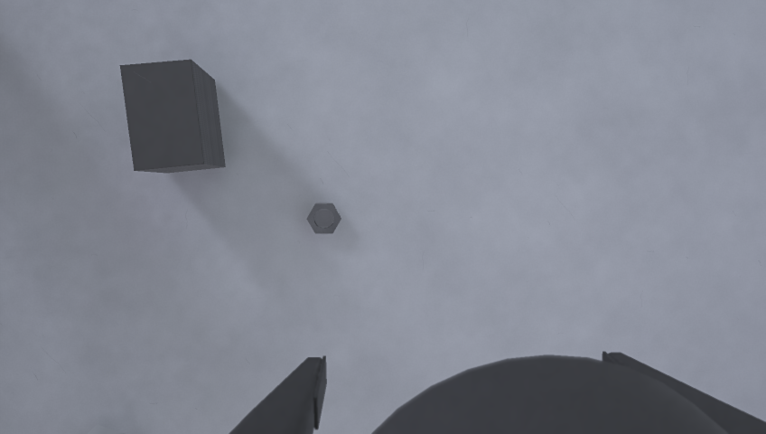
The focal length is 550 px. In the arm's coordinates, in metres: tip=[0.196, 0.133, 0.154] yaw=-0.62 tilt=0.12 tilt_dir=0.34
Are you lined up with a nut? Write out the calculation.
Nut: at (320, 229)
Where the gripper would land: (396, 270)
Error right in the picture ≈ -0.050 m
Error up in the picture ≈ 0.029 m
Picture right, in the arm's axes = (cos(yaw), sin(yaw)) = (cos(-0.62), sin(-0.62)) = (0.814, -0.581)
Picture up, in the arm's axes = (-sin(yaw), cos(yaw)) = (0.581, 0.814)
Move = error right * picture right + error up * picture up = -0.050 * (0.814, -0.581) + 0.029 * (0.581, 0.814) = (-0.024, 0.053) m
New position = tip + move = (0.196, 0.133) + (-0.024, 0.053) = (0.172, 0.186) m
Length of the move = sqrt((-0.024)^2 + 0.053^2) = 0.058 m
Lined up (within 0.02 m)? 0.058 >= 0.02, so no
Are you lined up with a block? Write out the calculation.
Block: at (172, 117)
Where the gripper would land: (396, 270)
Error right in the picture ≈ -0.126 m
Error up in the picture ≈ 0.094 m
Picture right, in the arm's axes = (cos(yaw), sin(yaw)) = (cos(-0.62), sin(-0.62)) = (0.814, -0.581)
Picture up, in the arm's axes = (-sin(yaw), cos(yaw)) = (0.581, 0.814)
Move = error right * picture right + error up * picture up = -0.126 * (0.814, -0.581) + 0.094 * (0.581, 0.814) = (-0.048, 0.150) m
New position = tip + move = (0.196, 0.133) + (-0.048, 0.150) = (0.148, 0.283) m
Length of the move = sqrt((-0.048)^2 + 0.150^2) = 0.157 m
Lined up (within 0.02 m)? 0.157 >= 0.02, so no
